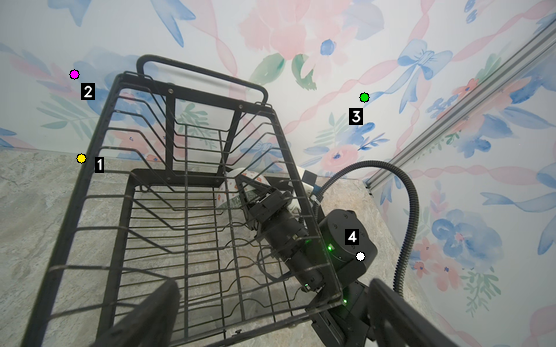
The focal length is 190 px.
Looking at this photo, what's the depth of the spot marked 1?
395mm.

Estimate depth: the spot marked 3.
482mm.

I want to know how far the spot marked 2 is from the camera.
310mm.

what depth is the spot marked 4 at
225mm.

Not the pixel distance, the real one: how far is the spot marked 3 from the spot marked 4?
395mm.

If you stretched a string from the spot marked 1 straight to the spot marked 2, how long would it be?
161mm.

